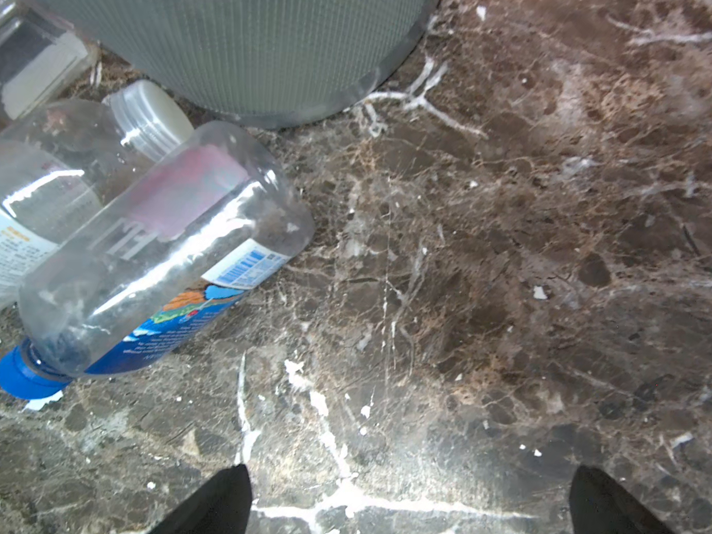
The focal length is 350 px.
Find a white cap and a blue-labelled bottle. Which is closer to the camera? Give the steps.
White cap: at (156, 127), depth ≈ 18.2 cm
Blue-labelled bottle: at (211, 221), depth ≈ 15.6 cm
Compare the depths: 15.6 < 18.2
Closer: blue-labelled bottle
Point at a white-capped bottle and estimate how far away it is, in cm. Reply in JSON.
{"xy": [5, 202], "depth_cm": 17.2}
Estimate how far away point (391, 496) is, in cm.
19.4
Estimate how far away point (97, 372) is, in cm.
16.9
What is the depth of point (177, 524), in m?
0.071
